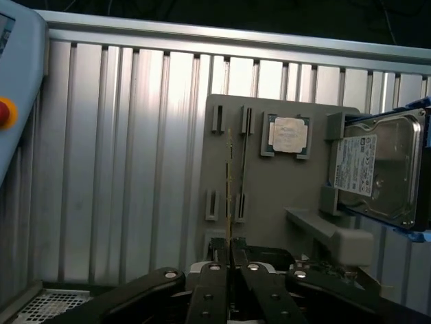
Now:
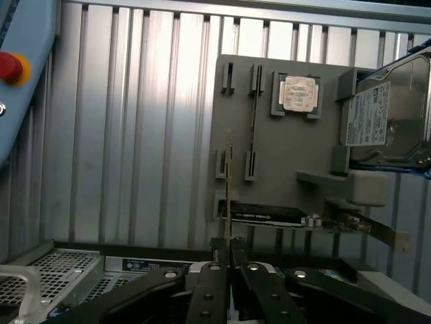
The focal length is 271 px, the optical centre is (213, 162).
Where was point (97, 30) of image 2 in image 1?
[86, 69]
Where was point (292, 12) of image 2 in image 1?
[282, 51]
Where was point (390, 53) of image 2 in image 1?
[378, 91]
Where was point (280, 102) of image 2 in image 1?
[269, 143]
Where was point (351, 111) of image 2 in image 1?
[340, 154]
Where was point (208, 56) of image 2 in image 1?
[198, 94]
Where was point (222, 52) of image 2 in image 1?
[212, 91]
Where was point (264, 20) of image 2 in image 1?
[254, 59]
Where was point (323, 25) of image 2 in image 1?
[312, 64]
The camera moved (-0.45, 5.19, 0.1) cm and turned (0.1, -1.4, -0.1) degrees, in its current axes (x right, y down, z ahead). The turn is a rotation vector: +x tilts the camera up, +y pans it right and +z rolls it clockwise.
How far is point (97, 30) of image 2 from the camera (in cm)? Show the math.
In image 1: (86, 69)
Lens distortion: small
Without the rotation = (86, 69) rotated by (-0.1, 1.4, 0.1) degrees = (94, 70)
Parallax in y = 70 - 30 = 40 px
Pixels from centre = 70 - 162 = -92 px
Depth = (focal length * move down - pixels from centre * move ahead) / parallax = (271 * 5.19 - (-92) * 0.1) / 40 = (1406.49 - (-9.2)) / 40 = 1415.69 / 40 = 35.4 cm
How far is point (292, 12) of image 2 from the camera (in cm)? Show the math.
In image 1: (282, 51)
Lens distortion: small
Without the rotation = (282, 51) rotated by (-0.1, 1.4, 0.1) degrees = (289, 51)
Parallax in y = 51 - 12 = 39 px
Pixels from centre = 51 - 162 = -111 px
Depth = (focal length * move down - pixels from centre * move ahead) / parallax = (271 * 5.19 - (-111) * 0.1) / 39 = (1406.49 - (-11.1)) / 39 = 1417.59 / 39 = 36.3 cm
